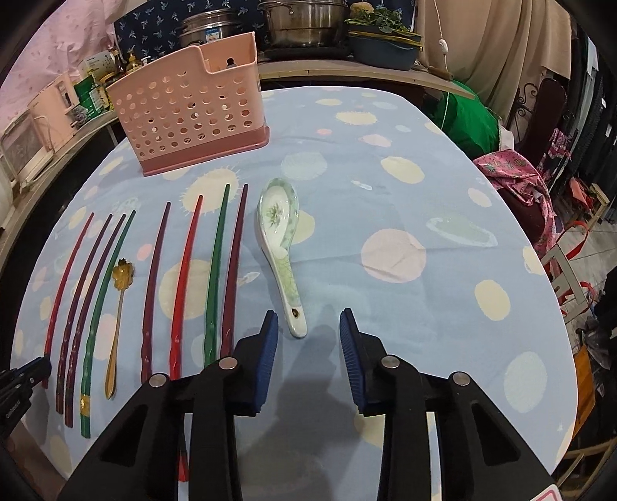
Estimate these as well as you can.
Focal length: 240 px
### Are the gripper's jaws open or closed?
Open, holding nothing

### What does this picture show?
A black gripper reaches over a table with a blue spotted cover, on which red, green and dark red chopsticks, a small gold spoon, a white and green soup spoon and a pink basket are set out.

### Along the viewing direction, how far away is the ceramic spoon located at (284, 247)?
17.1 centimetres

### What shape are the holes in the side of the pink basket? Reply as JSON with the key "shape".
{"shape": "round"}

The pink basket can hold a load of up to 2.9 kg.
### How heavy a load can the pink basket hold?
The pink basket can hold up to 2.9 kg.

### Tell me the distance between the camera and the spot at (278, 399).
11.5 centimetres

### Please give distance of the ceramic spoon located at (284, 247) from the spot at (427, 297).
10.6 centimetres

